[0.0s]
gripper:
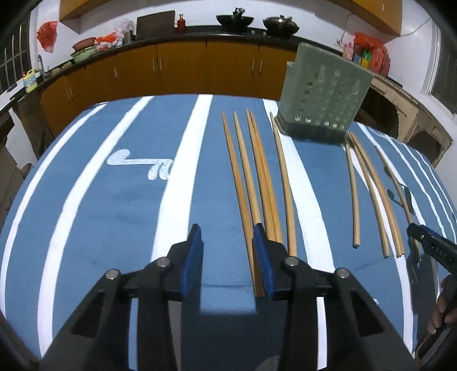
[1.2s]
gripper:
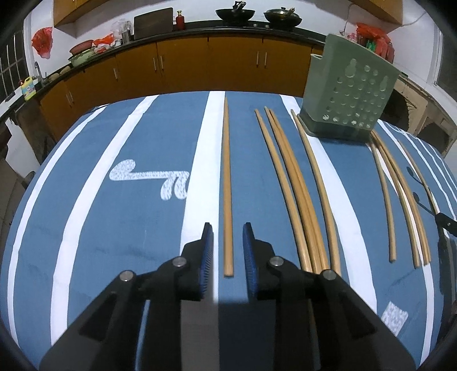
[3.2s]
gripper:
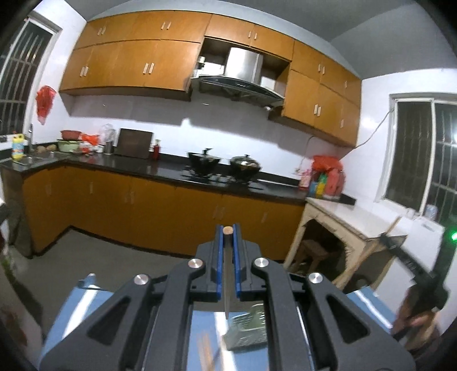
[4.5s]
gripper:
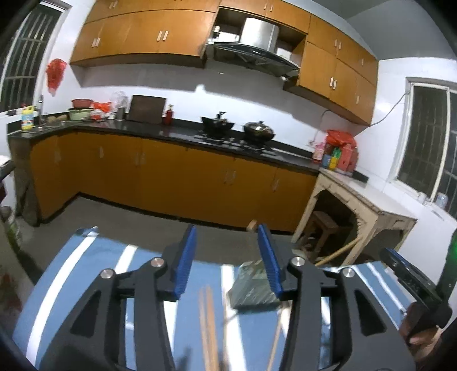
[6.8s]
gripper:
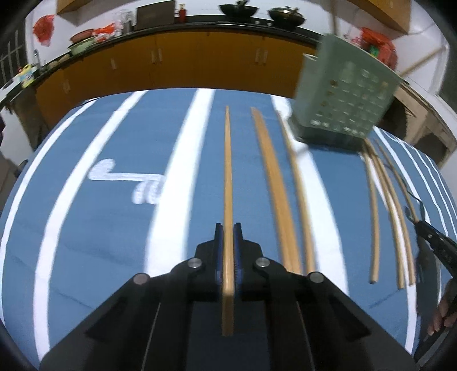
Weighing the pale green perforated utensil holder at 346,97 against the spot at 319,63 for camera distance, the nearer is the spot at 319,63.
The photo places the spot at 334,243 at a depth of 13.1 cm.
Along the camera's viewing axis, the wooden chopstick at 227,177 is 16.2 cm out.
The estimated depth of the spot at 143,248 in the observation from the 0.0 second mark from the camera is 13.1 cm.
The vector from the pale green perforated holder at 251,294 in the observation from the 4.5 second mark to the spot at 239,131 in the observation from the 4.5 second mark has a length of 175.7 cm.
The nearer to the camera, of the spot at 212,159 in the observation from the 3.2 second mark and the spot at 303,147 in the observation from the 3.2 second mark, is the spot at 212,159 in the observation from the 3.2 second mark.
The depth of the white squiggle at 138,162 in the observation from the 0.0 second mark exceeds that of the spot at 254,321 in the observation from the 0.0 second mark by 9.7 cm.
